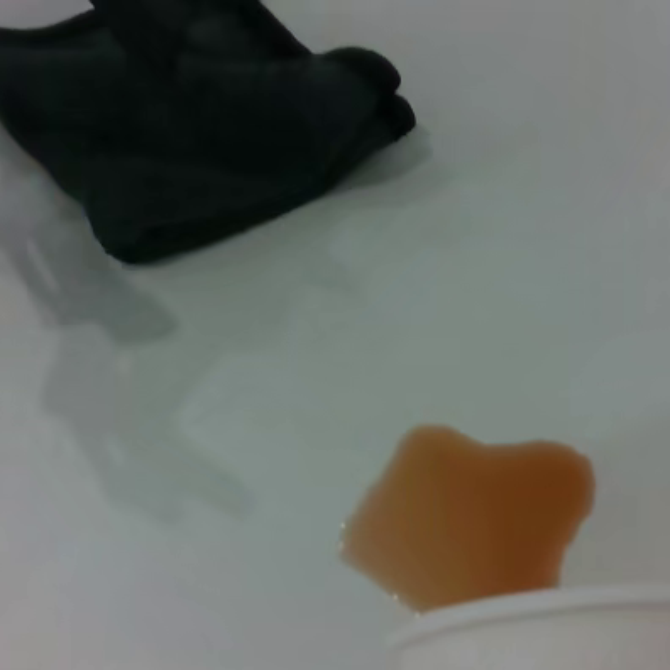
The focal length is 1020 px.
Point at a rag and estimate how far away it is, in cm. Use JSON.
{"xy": [200, 127], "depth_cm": 29.1}
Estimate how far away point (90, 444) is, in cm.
26.8
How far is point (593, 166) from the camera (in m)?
0.296
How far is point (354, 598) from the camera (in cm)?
23.9
